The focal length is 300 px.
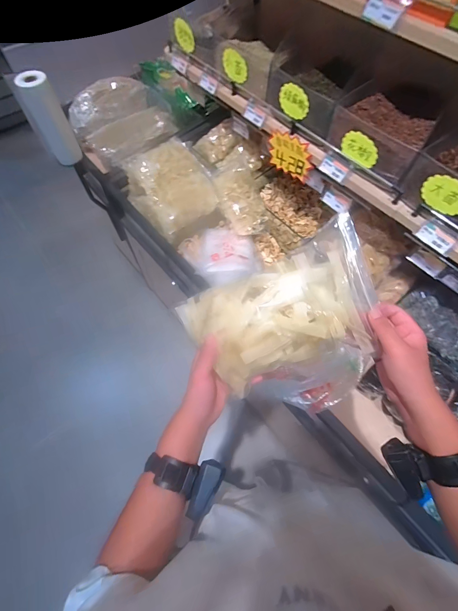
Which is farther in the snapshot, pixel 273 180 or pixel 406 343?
pixel 273 180

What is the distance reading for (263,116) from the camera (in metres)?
0.972

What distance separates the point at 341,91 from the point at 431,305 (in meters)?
0.707

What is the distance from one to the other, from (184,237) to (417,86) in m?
0.877

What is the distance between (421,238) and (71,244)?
221.2cm

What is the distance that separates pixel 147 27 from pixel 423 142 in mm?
1446

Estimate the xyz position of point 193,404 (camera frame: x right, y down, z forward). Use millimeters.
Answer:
(-51, 141, 423)

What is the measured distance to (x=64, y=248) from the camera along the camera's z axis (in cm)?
218.4

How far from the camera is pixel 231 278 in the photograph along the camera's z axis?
3.268 ft

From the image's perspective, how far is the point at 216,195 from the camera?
1077 millimetres

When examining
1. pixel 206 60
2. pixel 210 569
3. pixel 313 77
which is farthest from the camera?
pixel 206 60

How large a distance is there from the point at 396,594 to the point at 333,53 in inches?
56.21

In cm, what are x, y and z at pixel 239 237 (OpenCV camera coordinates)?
(4.1, -26.0, 113.1)

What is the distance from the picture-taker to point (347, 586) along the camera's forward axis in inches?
9.83

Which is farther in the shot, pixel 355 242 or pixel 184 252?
pixel 184 252

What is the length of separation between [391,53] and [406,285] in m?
0.739

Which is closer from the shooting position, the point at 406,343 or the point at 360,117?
the point at 406,343

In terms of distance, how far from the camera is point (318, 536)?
0.338 metres

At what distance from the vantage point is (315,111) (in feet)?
2.798

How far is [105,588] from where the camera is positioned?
0.997 feet

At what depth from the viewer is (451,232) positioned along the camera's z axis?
742 millimetres

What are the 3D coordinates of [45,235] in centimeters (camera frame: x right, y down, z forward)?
(-129.8, -49.3, 210.4)

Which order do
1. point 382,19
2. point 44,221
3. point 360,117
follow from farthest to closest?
point 44,221
point 360,117
point 382,19
